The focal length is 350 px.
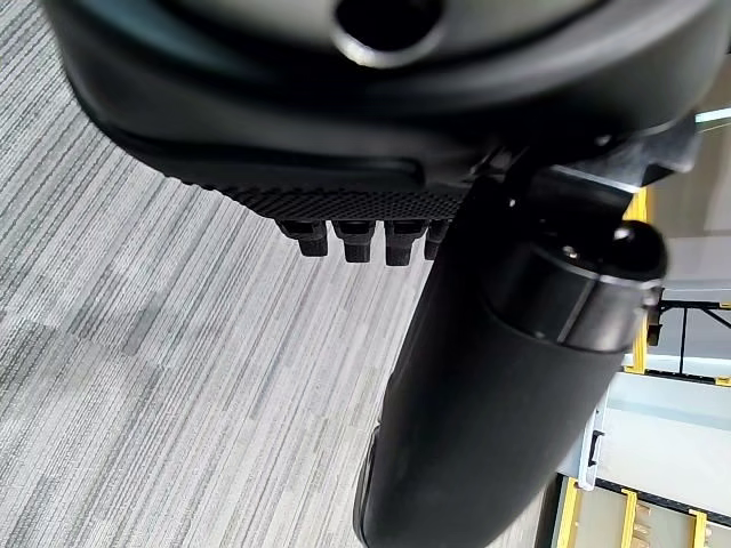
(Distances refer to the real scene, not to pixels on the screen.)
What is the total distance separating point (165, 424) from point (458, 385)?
27.48 inches

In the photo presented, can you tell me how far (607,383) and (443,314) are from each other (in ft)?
0.11

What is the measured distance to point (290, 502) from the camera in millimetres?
809

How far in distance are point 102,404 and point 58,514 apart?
0.16 meters

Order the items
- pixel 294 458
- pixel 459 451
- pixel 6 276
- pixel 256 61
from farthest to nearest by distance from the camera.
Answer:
pixel 294 458 → pixel 6 276 → pixel 459 451 → pixel 256 61

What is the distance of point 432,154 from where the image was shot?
0.06 meters

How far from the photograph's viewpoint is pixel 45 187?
0.48m

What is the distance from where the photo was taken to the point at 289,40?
0.141ft

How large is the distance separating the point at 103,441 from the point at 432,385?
26.86 inches

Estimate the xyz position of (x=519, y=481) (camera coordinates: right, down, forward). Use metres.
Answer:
(0.029, 0.042, 0.075)

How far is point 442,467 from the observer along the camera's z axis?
77 millimetres

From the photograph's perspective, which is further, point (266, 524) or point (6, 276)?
point (266, 524)

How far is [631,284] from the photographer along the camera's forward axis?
2.13 inches

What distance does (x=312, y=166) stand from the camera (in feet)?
0.20

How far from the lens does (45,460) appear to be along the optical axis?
49.0 cm

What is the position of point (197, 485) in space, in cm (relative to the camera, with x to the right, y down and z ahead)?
(-34.8, 37.2, 64.7)

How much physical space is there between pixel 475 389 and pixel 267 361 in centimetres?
73.8

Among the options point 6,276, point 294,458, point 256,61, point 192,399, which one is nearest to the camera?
point 256,61

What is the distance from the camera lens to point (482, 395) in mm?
67

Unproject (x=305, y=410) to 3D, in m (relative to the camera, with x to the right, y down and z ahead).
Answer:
(-0.185, 0.295, 0.826)

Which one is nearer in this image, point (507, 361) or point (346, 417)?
point (507, 361)

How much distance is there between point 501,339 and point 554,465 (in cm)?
3.5

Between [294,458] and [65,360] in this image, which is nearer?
[65,360]
